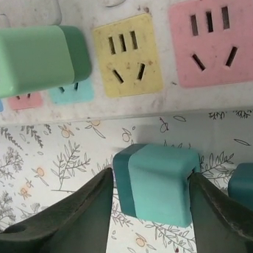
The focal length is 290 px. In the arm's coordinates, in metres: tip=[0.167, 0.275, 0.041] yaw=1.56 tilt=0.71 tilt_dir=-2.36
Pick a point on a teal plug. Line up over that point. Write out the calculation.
Teal plug: at (163, 185)
Spot straight below the gripper: (156, 174)
Error right in the picture ≈ 0.005 m
Error up in the picture ≈ -0.006 m
Picture right, in the arm's axes = (cos(yaw), sin(yaw)) = (cos(1.56), sin(1.56)) = (0.011, 1.000)
Picture up, in the arm's axes = (-sin(yaw), cos(yaw)) = (-1.000, 0.011)
Move = error right · picture right + error up · picture up = 0.005 · (0.011, 1.000) + (-0.006) · (-1.000, 0.011) = (0.006, 0.005) m
New position = tip + move = (0.167, 0.275) + (0.006, 0.005) = (0.173, 0.280) m
Length of the move = √(0.006² + 0.005²) = 0.008 m
Lined up to begin with (within 0.02 m)? 0.008 < 0.02, so yes
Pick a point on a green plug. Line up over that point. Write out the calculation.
Green plug: at (13, 62)
Spot straight below the gripper: (156, 174)
Error right in the picture ≈ -0.034 m
Error up in the picture ≈ 0.061 m
Picture right, in the arm's axes = (cos(yaw), sin(yaw)) = (cos(1.56), sin(1.56)) = (0.011, 1.000)
Picture up, in the arm's axes = (-sin(yaw), cos(yaw)) = (-1.000, 0.011)
Move = error right · picture right + error up · picture up = -0.034 · (0.011, 1.000) + 0.061 · (-1.000, 0.011) = (-0.061, -0.033) m
New position = tip + move = (0.167, 0.275) + (-0.061, -0.033) = (0.106, 0.242) m
Length of the move = √((-0.061)² + (-0.033)²) = 0.069 m
Lined up to begin with (within 0.02 m)? 0.069 ≥ 0.02, so no
